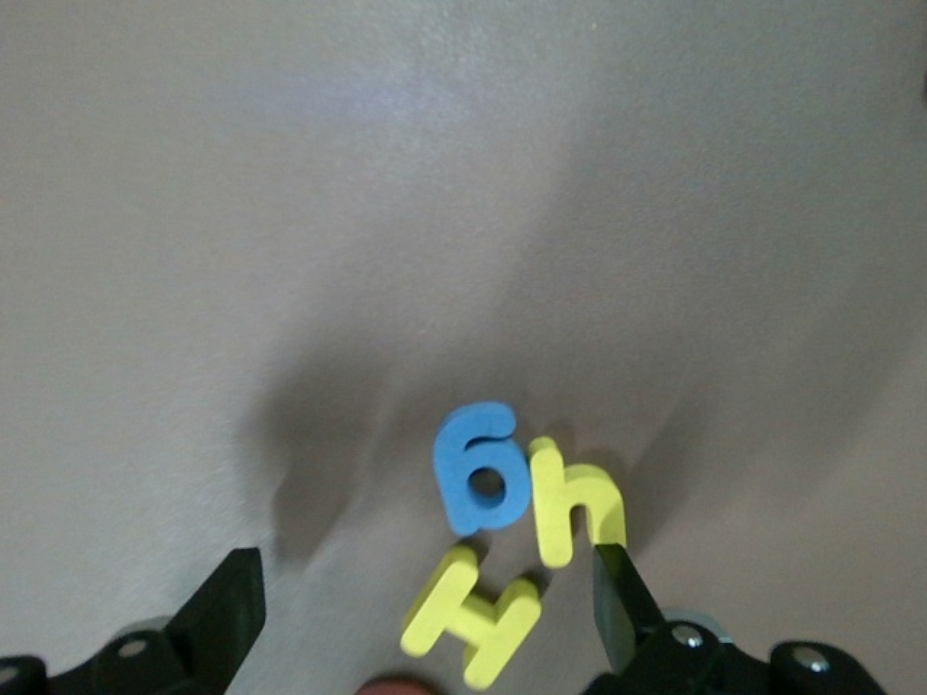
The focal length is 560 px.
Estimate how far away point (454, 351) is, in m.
0.15
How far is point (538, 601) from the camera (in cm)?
15.0
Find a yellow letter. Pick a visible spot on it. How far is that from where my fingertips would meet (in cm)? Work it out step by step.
Where the fingertips would meet: at (429, 553), depth ~ 16.4 cm
Yellow letter: at (445, 607), depth ~ 14.8 cm
Ahead = object depth - fingertip depth = 14.8 - 16.4 = -1.6 cm
Right of the fingertips ~ 0.5 cm
Down from the fingertips ~ 0.8 cm
Straight-line distance = sqrt(ahead**2 + right**2 + down**2) = sqrt((-1.6)**2 + 0.5**2 + 0.8**2) = 1.9 cm
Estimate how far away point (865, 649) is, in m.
0.17
